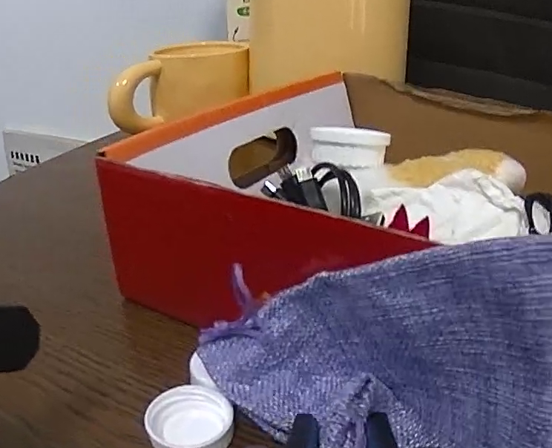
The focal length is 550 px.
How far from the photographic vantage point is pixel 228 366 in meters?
0.184

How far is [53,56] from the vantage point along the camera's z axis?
1010 mm

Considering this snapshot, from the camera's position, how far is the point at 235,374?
7.17 inches

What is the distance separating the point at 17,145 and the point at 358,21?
1009 millimetres

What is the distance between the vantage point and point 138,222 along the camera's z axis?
223 millimetres

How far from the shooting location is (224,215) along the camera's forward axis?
0.192m

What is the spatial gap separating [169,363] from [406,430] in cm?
11.2

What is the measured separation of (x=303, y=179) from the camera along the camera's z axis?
0.253 m

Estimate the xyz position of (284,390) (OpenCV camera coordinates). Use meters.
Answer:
(0.002, 0.050, 0.162)

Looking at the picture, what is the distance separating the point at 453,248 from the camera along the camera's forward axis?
0.120 meters

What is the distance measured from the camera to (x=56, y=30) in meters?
0.978

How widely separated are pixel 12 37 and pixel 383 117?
3.294ft

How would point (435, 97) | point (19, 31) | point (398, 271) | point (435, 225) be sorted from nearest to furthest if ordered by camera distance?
point (398, 271) → point (435, 225) → point (435, 97) → point (19, 31)

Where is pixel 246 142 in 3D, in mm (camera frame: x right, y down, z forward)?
(-17, -46, 305)

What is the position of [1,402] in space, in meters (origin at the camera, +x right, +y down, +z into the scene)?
(-0.112, 0.067, 0.194)

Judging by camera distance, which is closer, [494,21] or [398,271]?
[398,271]

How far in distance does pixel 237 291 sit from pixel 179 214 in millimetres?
36

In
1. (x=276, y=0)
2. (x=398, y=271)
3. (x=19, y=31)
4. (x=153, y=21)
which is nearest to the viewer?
(x=398, y=271)

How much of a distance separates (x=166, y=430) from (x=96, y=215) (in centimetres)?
21.0

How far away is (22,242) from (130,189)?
0.484 feet

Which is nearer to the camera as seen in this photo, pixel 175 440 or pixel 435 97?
pixel 175 440

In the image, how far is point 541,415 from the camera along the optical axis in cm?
10.6

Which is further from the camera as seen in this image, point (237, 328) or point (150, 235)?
point (150, 235)
